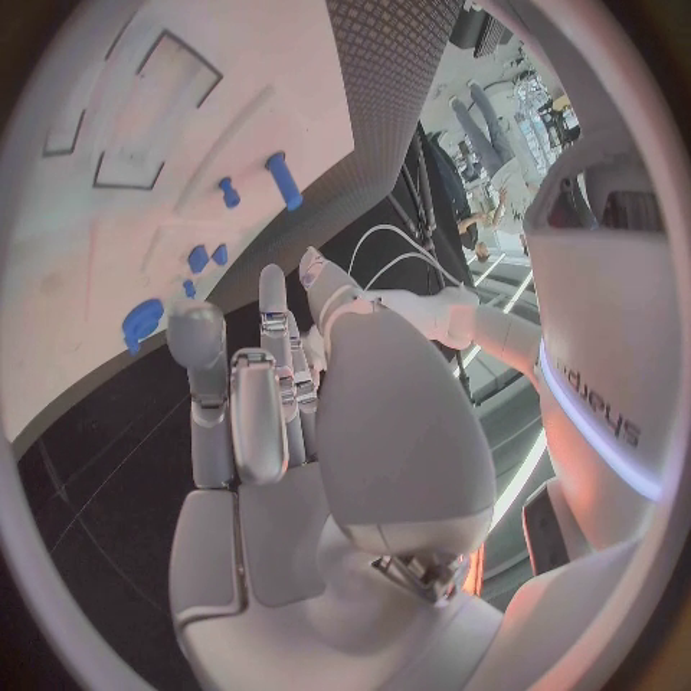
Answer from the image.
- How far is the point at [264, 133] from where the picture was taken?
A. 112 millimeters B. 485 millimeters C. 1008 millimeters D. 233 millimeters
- A
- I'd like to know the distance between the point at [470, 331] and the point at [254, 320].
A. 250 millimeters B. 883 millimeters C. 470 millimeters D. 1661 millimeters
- B
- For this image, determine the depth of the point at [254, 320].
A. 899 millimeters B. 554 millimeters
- A
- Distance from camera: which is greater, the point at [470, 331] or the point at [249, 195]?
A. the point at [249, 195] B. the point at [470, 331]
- B
